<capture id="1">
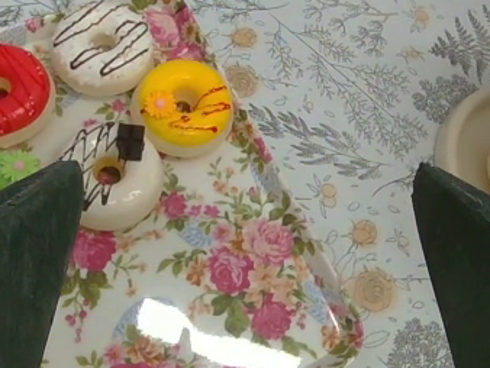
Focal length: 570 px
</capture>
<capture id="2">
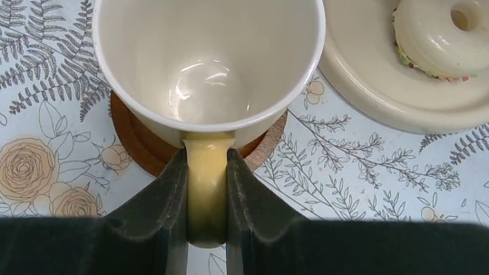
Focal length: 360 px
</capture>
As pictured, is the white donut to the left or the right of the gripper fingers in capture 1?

left

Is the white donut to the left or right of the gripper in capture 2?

right

